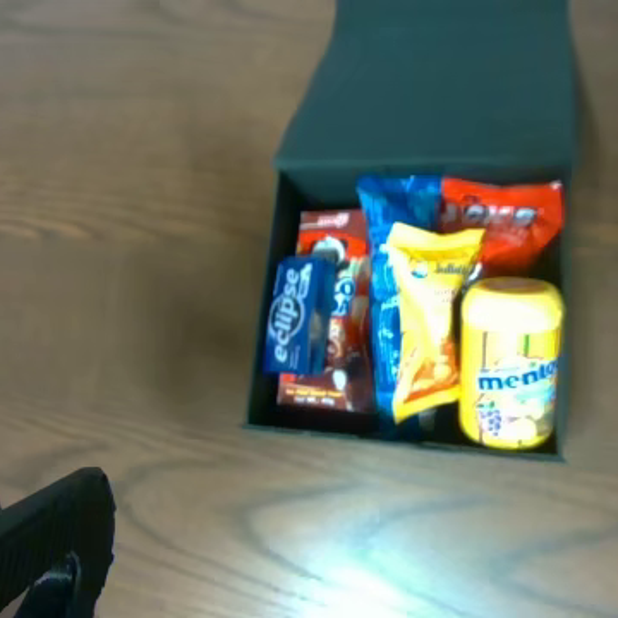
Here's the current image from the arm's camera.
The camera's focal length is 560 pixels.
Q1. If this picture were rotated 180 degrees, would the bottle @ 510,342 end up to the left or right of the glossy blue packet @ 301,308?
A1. left

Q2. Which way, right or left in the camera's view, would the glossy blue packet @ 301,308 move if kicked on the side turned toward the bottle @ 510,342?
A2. left

